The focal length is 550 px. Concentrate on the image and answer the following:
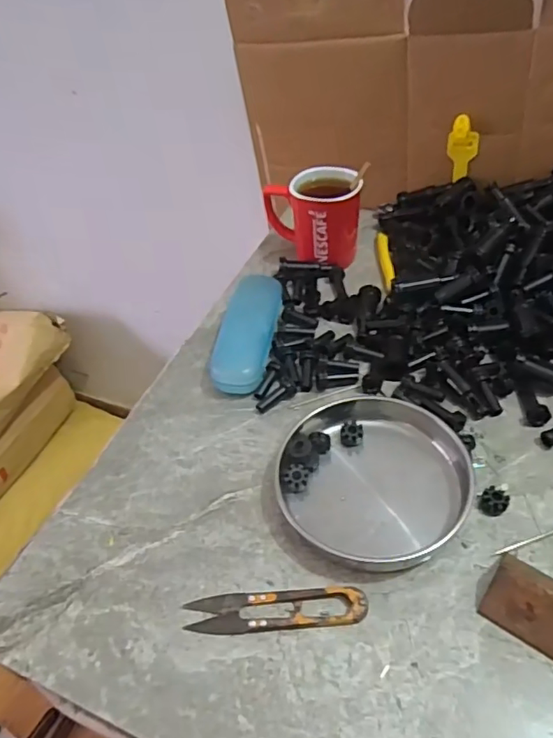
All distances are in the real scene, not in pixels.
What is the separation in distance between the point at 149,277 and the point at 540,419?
82.2cm

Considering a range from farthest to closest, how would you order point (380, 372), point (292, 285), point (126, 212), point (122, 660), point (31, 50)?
point (126, 212)
point (31, 50)
point (292, 285)
point (380, 372)
point (122, 660)

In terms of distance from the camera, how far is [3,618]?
0.382 metres

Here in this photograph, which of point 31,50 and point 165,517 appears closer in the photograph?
point 165,517

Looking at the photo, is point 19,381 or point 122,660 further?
point 19,381

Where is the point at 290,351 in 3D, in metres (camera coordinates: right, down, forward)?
(0.013, -0.017, 0.518)

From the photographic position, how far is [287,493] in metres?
0.421

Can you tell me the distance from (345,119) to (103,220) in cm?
54.9

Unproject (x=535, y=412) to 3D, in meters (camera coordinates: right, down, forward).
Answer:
(0.213, 0.036, 0.455)

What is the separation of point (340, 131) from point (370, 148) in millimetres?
42

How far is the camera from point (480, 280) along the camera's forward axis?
1.698 feet

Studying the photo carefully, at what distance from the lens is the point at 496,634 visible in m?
0.347

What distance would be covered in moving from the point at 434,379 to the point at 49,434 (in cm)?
106.1

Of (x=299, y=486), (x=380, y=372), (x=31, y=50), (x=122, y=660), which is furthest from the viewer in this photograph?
(x=31, y=50)

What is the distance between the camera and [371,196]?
71.3cm

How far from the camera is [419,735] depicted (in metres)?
0.313

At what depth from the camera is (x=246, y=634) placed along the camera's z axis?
0.357 metres

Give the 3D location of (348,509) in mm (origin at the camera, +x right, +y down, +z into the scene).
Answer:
(55, 107, 422)

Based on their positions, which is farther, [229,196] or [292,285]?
[229,196]

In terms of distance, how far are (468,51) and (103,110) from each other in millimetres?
618

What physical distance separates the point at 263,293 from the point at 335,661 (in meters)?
0.340

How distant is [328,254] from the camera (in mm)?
615

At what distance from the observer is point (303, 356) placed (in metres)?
0.518
